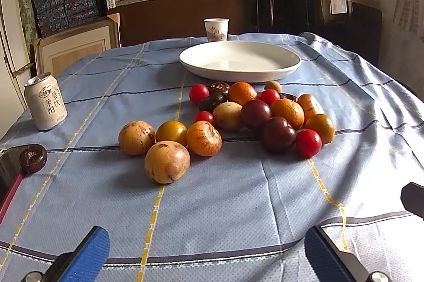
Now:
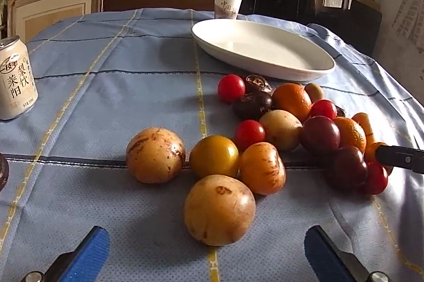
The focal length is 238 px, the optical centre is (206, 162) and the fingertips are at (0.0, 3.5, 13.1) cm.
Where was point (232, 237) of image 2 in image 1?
[168, 173]
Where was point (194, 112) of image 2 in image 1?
[172, 113]
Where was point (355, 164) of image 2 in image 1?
[279, 129]
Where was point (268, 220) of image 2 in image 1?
[206, 171]
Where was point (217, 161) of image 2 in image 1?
[168, 134]
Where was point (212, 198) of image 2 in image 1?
[155, 150]
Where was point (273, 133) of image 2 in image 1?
[220, 118]
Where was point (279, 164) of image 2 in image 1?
[214, 134]
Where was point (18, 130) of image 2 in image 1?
[53, 136]
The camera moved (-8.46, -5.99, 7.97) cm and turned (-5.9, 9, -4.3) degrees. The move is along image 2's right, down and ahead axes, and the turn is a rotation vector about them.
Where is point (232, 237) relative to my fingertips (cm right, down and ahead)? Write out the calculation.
Match in image 1: (168, 173)
Lens distortion: small
With the camera's turn undone = (168, 173) rotated by (5.9, -9, 4.3) degrees = (128, 144)
Disparity in x = 128 - 232 = -104 px
Pixels from centre = 128 - 206 = -78 px
Depth = (focal length * move right - pixels from centre * move ahead) / disparity = (238 * (-8.46) - (-78) * 7.97) / (-104) = (-2013.48 - (-621.66)) / (-104) = -1391.82 / (-104) = 13.4 cm
Right of the camera: about 1.5 cm
Down from the camera: about 4.4 cm
From the fingertips = (right, down, depth) - fingertips = (1.5, 4.4, 13.4) - (0.0, 3.5, 13.1) = (1.5, 0.9, 0.3) cm
Would closing now pinch that exact spot? yes
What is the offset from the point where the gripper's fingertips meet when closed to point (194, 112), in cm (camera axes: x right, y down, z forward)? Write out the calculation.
Match in image 1: (172, 113)
Lens distortion: small
With the camera's turn undone = (172, 113) rotated by (5.9, -9, 4.3) degrees = (136, 80)
Disparity in x = 136 - 194 = -58 px
Pixels from centre = 136 - 206 = -70 px
Depth = (focal length * move right - pixels from centre * move ahead) / disparity = (238 * (-8.46) - (-70) * 7.97) / (-58) = (-2013.48 - (-557.9)) / (-58) = -1455.58 / (-58) = 25.1 cm
Right of the camera: about -1.3 cm
Down from the camera: about -5.4 cm
From the fingertips = (right, down, depth) - fingertips = (-1.3, -5.4, 25.1) - (0.0, 3.5, 13.1) = (-1.3, -8.9, 12.0) cm
Would closing now pinch that exact spot? no
